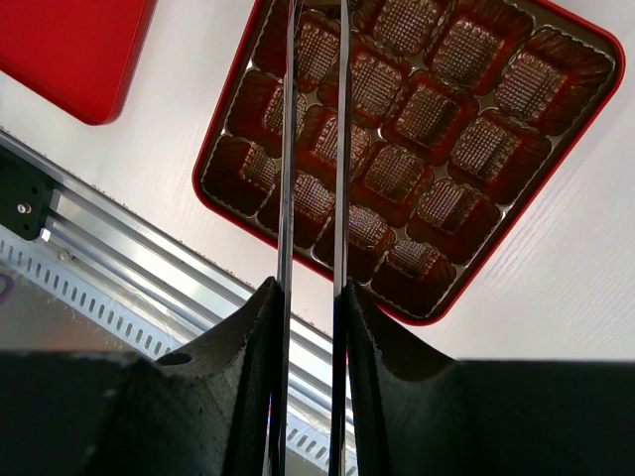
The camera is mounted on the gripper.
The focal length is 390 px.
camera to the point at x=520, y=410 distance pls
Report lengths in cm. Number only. 3.1
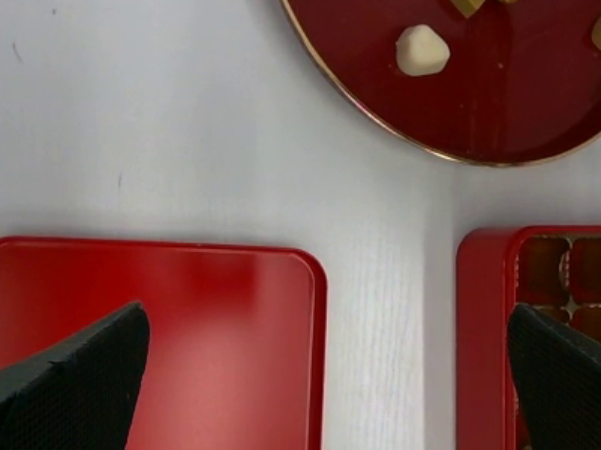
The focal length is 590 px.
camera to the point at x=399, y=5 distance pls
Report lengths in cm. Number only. 36.7
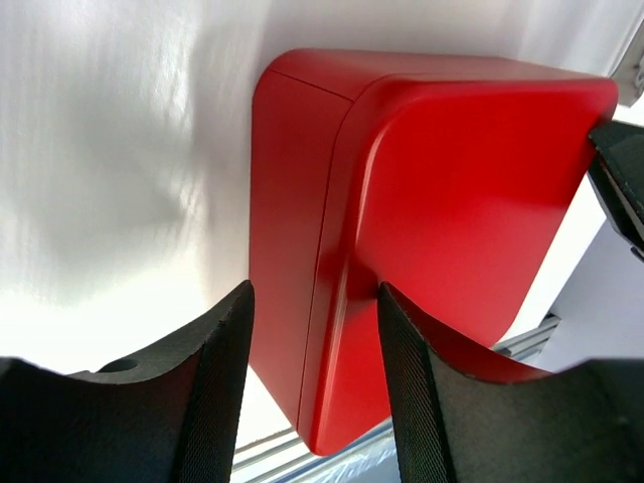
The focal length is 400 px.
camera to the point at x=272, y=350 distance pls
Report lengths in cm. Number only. 18.3
